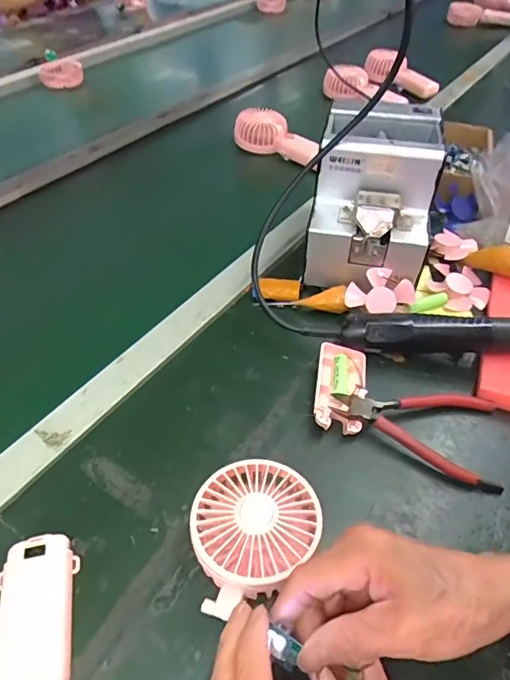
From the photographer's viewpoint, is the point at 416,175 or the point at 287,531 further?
the point at 416,175

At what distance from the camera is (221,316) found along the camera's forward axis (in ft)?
1.688

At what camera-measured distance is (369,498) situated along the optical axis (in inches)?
15.00

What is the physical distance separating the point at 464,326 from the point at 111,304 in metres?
0.740

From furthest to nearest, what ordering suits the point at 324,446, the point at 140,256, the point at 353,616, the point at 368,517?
the point at 140,256, the point at 324,446, the point at 368,517, the point at 353,616

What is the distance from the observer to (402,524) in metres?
0.364

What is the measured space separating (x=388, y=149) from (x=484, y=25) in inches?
41.48

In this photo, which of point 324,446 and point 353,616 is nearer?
point 353,616

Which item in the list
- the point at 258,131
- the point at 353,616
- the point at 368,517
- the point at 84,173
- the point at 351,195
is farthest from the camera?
the point at 84,173

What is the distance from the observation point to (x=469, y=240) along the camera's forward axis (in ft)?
1.844

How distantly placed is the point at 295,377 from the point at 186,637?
240mm

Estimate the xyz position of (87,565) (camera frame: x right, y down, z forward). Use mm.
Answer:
(-120, 161, 341)

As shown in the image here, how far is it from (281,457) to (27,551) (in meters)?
0.199

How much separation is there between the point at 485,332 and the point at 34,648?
0.434 meters

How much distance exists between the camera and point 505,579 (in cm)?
25.6

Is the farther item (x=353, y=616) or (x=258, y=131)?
(x=258, y=131)

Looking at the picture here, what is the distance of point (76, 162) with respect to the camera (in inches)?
30.64

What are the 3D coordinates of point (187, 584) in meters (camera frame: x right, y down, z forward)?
(-0.047, 0.171, 0.333)

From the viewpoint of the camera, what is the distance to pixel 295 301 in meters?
0.521

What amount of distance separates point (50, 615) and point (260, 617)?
15.7cm

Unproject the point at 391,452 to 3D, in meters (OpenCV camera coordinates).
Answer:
(0.119, 0.097, 0.411)

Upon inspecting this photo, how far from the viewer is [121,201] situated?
3.097 feet

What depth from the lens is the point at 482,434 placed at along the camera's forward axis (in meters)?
0.417
